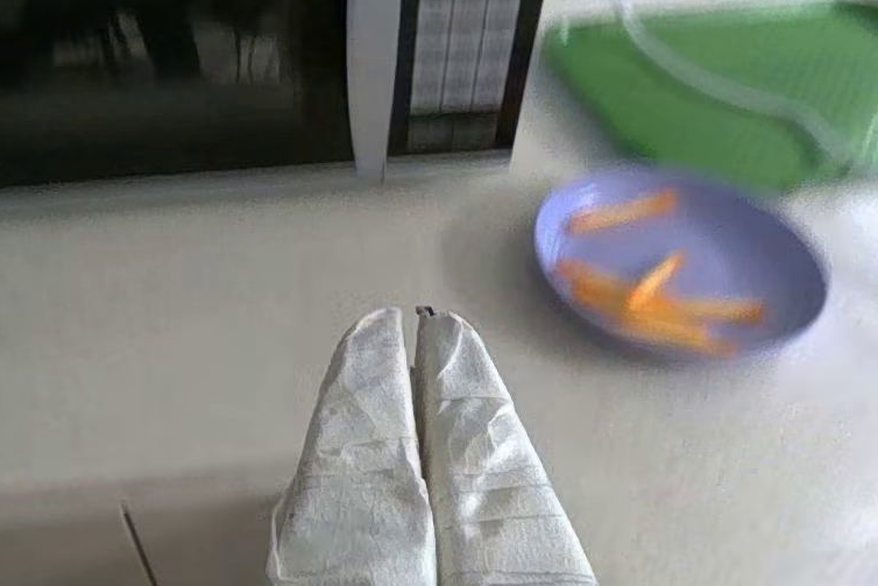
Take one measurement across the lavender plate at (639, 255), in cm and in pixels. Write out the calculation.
True size ≈ 19.2 cm
Edge pixels: (536, 227), (823, 305)
Size in the image = √((823 − 536)² + (305 − 227)²) = 297 px
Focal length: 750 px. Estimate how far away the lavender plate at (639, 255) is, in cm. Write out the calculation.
Distance from the camera = focal length × true size / size in the image = 750 × 19.2 / 297 = 48.5 cm
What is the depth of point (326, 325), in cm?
49.3
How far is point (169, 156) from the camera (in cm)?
54.5
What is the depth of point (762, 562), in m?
0.39
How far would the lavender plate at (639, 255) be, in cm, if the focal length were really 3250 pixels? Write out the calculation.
Distance from the camera = focal length × true size / size in the image = 3250 × 19.2 / 297 = 210.1 cm
